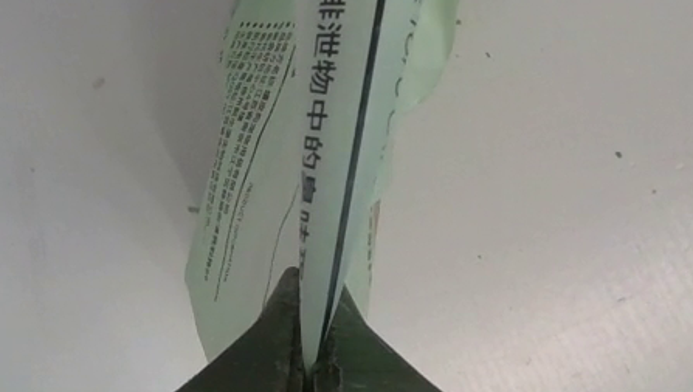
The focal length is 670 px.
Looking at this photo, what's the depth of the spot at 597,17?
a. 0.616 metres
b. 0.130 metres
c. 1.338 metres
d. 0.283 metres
d
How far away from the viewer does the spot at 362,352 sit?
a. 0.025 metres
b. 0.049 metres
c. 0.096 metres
c
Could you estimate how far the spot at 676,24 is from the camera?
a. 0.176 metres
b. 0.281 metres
b
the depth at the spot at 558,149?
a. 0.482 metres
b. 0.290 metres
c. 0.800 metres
b
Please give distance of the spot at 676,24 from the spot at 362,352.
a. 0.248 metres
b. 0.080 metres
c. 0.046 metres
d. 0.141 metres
a
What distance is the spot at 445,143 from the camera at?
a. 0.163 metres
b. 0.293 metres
b
